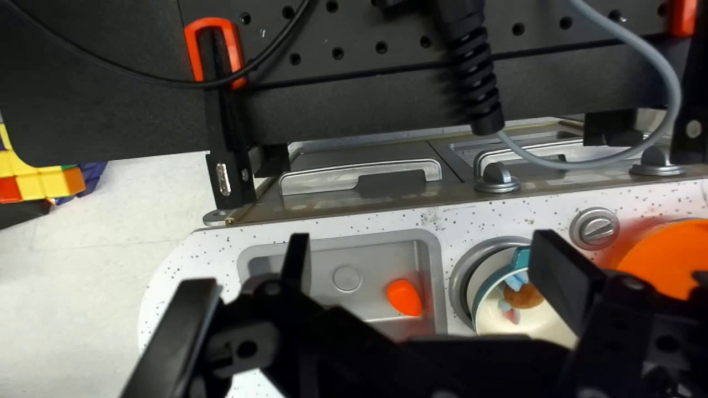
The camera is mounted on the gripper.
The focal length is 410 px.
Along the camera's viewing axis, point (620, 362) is 0.079 meters out.
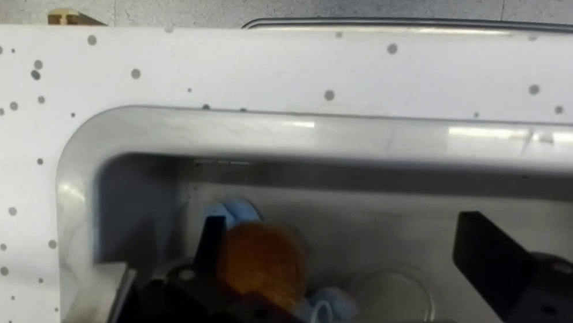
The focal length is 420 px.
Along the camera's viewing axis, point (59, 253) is 0.143 meters out.
